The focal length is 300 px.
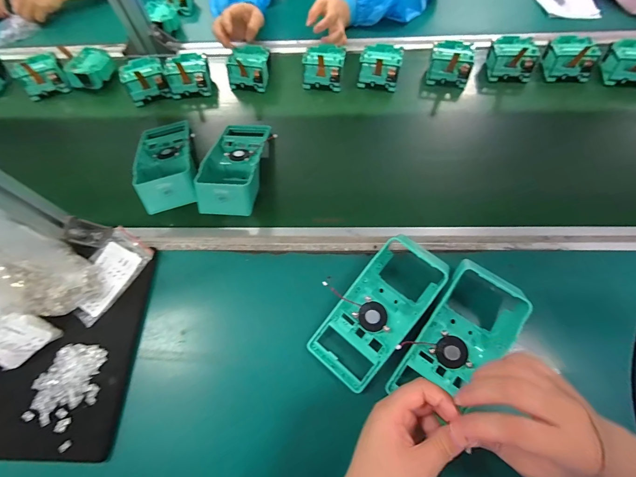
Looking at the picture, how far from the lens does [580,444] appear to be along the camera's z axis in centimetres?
18.0

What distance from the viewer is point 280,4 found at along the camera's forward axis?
0.73 metres

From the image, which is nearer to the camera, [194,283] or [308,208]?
[194,283]

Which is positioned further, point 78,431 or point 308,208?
point 308,208

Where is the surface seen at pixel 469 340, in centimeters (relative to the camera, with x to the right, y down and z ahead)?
(17.7, 12.0, 34.7)

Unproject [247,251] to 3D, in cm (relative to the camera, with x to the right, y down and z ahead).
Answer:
(-10.2, 1.9, 42.5)

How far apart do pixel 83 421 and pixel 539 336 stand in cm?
59.0

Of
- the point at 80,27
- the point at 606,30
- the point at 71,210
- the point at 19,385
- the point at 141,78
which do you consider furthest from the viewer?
the point at 80,27

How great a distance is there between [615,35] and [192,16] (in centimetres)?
90.5

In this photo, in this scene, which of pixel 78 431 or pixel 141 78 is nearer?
pixel 78 431

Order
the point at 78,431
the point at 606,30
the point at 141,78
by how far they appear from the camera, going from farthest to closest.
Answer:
the point at 606,30
the point at 141,78
the point at 78,431

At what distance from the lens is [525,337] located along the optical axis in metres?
0.42

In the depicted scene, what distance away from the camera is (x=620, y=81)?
1.717 feet

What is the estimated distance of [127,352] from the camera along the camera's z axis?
368 millimetres

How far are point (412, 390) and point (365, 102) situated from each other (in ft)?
1.65

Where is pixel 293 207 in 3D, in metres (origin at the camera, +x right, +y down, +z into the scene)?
(-0.058, -0.073, 0.700)

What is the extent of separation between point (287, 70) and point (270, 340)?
0.49 meters

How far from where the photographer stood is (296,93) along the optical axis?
22.54 inches

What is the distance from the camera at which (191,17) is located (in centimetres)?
68.3

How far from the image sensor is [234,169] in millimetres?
478

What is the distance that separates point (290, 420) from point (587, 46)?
76.9cm

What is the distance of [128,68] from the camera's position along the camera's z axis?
0.56m

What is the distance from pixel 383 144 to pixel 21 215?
0.61 m
